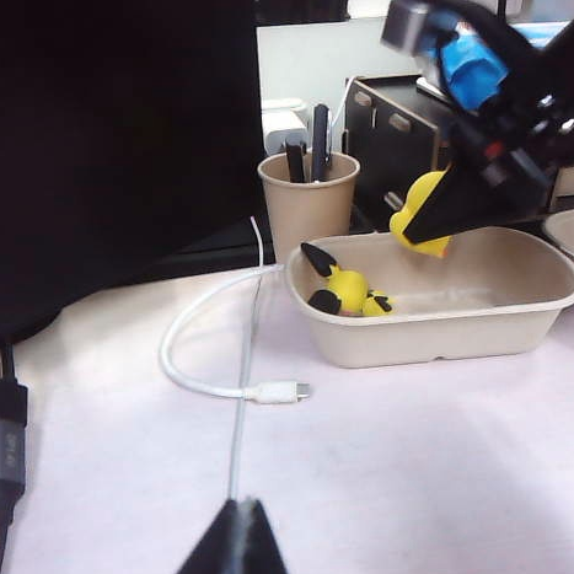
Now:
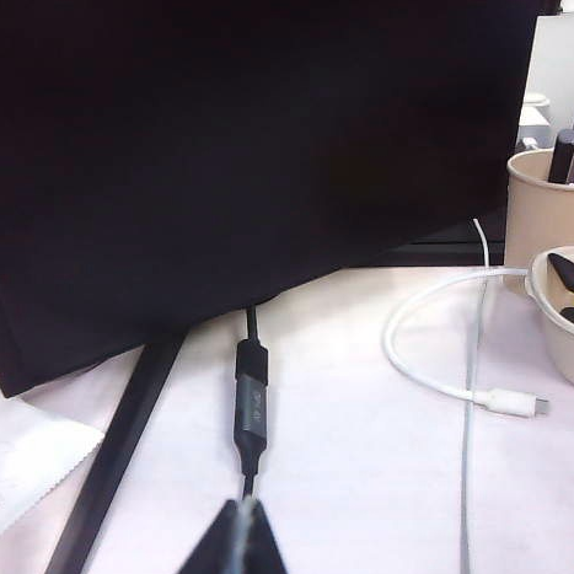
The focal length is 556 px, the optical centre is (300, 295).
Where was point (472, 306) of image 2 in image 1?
[247, 306]
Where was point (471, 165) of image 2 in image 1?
[223, 171]
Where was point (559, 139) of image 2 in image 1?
[288, 143]
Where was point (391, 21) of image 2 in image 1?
[97, 36]
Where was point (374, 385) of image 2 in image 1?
[148, 401]
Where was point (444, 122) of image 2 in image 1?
[183, 132]
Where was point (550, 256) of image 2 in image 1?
[303, 247]
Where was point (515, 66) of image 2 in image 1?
[245, 76]
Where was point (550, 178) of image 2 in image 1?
[292, 179]
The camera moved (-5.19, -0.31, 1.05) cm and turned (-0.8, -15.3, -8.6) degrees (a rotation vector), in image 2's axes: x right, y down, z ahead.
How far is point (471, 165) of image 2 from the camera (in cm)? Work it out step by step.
In image 1: (223, 171)
Lens distortion: small
Corrected for the turn = (223, 171) rotated by (0.8, 15.3, 8.6) degrees = (392, 163)
Shift in x = 392 − 471 = -79 px
Pixels from centre = 392 − 300 = 92 px
Depth = (focal length × move right − pixels from centre × move ahead) / shift = (556 × (-5.19) − 92 × 1.05) / (-79) = (-2885.64 − 96.6) / (-79) = -2982.24 / (-79) = 37.7 cm
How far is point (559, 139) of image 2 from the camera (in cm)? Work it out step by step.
In image 1: (288, 143)
Lens distortion: small
Corrected for the turn = (288, 143) rotated by (0.8, 15.3, 8.6) degrees = (464, 140)
Shift in x = 464 − 559 = -95 px
Pixels from centre = 464 − 300 = 164 px
Depth = (focal length × move right − pixels from centre × move ahead) / shift = (556 × (-5.19) − 164 × 1.05) / (-95) = (-2885.64 − 172.2) / (-95) = -3057.84 / (-95) = 32.2 cm
